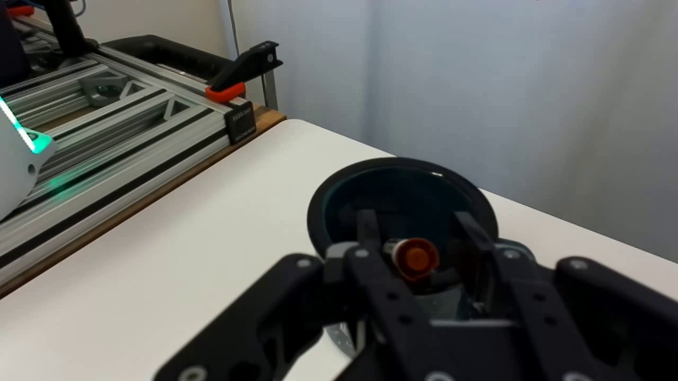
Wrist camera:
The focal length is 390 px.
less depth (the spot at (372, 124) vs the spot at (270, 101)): spot at (270, 101)
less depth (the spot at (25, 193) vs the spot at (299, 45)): spot at (25, 193)
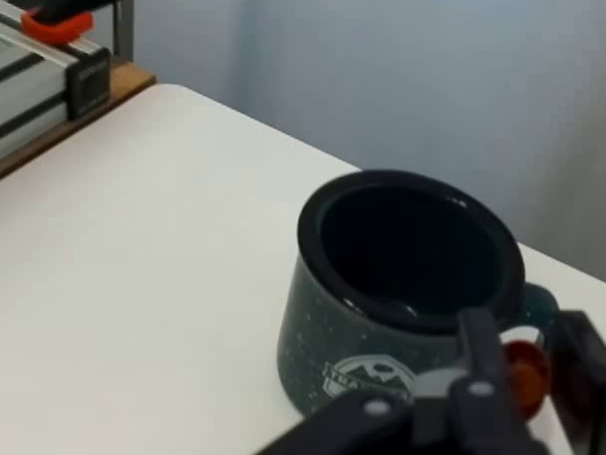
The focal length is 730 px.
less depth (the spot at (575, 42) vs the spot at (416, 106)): spot at (575, 42)
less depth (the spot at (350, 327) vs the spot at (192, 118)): spot at (350, 327)
